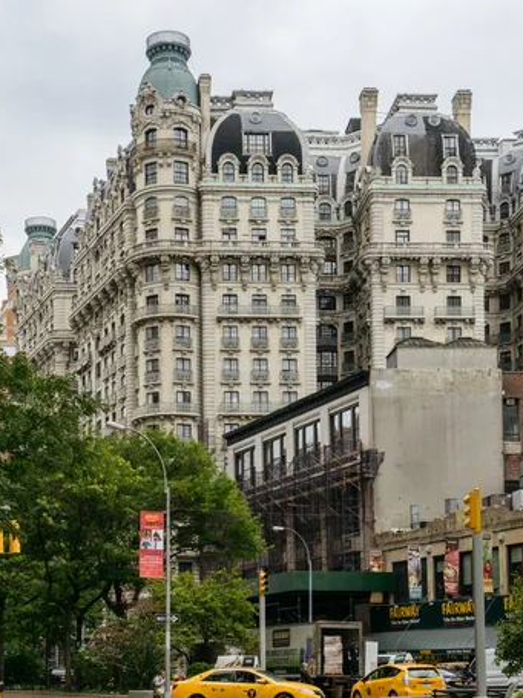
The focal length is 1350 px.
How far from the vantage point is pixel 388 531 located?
76081 millimetres

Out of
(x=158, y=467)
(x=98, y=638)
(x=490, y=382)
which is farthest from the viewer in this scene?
(x=490, y=382)

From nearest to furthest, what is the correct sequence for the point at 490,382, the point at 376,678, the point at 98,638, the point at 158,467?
the point at 376,678, the point at 98,638, the point at 158,467, the point at 490,382

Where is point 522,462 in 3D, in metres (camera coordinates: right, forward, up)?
(14.89, 77.65, -6.49)

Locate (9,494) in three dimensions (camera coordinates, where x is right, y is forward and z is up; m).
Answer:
(-5.18, 27.74, -3.00)

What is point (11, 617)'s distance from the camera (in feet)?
214

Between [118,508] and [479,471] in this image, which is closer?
[118,508]

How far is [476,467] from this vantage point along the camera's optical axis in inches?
3062

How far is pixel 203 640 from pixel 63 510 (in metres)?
10.9

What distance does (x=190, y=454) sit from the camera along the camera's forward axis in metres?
67.4

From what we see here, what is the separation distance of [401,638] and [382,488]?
9.30 meters

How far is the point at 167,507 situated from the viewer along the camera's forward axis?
166 feet

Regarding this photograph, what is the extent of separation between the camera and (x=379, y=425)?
77.7 m

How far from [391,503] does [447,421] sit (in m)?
5.79

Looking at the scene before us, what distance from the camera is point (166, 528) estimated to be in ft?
182

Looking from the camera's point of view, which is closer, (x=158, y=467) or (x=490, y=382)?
(x=158, y=467)

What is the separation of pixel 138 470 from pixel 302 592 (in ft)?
66.5

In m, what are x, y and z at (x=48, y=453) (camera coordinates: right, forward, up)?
(-4.62, 29.23, -2.26)

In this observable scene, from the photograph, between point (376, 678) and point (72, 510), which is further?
point (72, 510)

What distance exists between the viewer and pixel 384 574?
74342mm

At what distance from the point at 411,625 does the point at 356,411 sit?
14.3 metres

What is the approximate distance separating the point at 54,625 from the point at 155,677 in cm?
915

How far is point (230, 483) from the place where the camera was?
214ft
